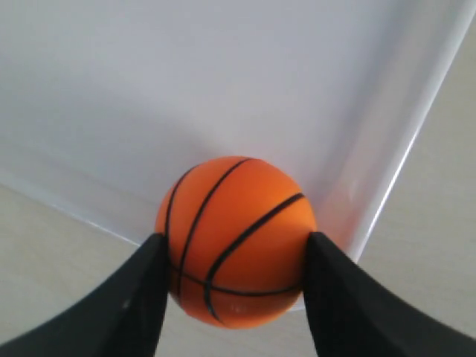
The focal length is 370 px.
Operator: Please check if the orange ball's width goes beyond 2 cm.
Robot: Yes
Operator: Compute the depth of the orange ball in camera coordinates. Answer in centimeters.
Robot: Approx. 10.9 cm
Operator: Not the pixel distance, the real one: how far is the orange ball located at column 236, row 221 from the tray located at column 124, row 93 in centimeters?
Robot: Approx. 9.2 cm
